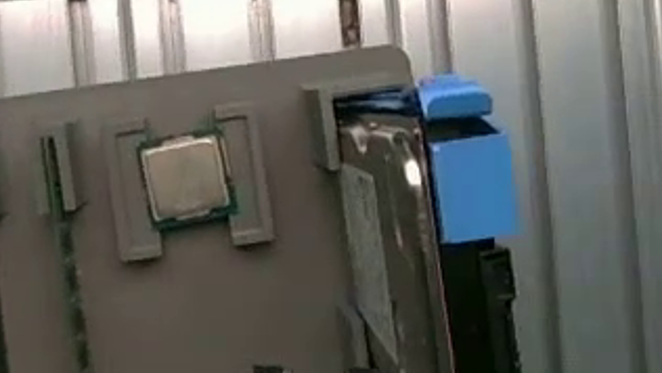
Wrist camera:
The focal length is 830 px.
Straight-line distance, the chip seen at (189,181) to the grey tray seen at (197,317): 0.061 meters.
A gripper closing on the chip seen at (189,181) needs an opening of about 0.034 meters.
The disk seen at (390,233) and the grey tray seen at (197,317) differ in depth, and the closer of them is the disk.
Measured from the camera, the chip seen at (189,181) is 0.349 meters away.
